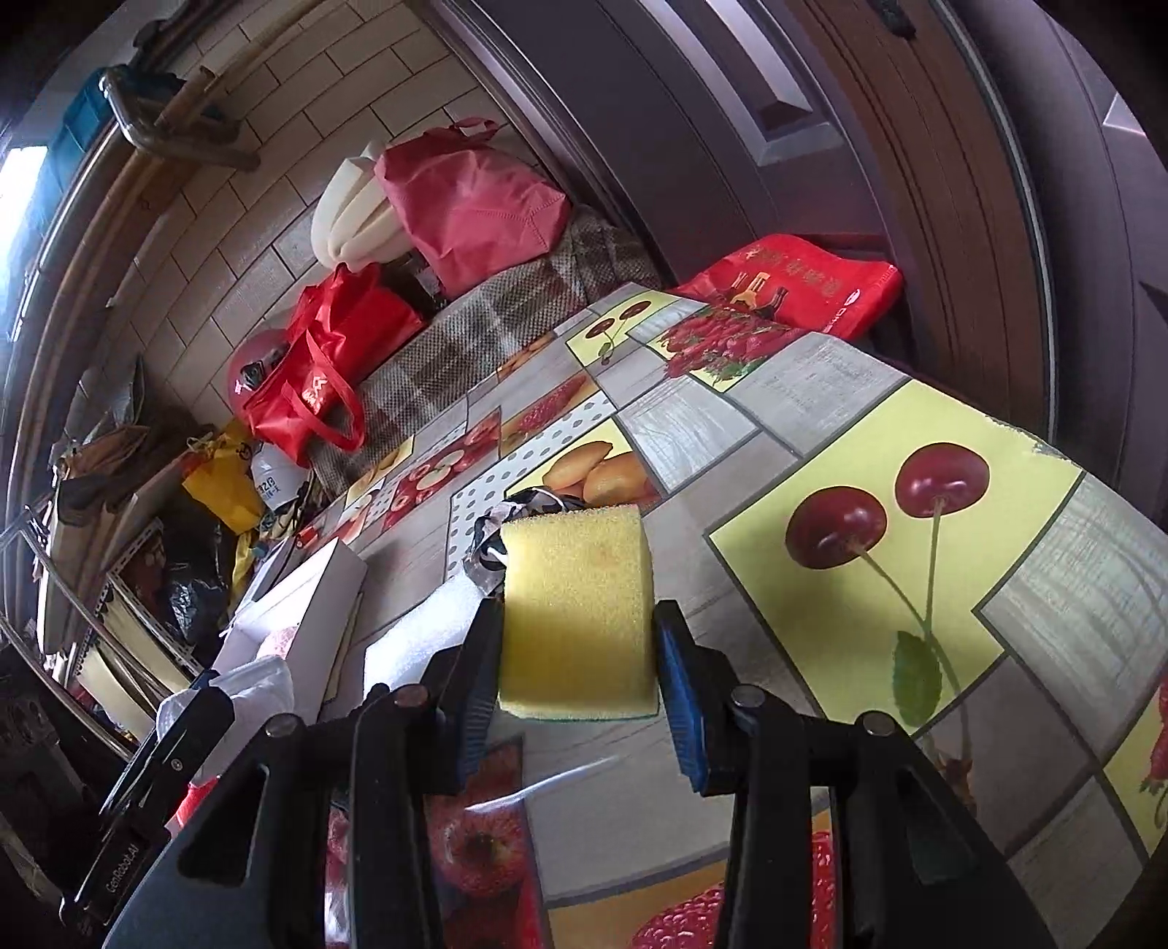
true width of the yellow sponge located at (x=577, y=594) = 0.038 m.
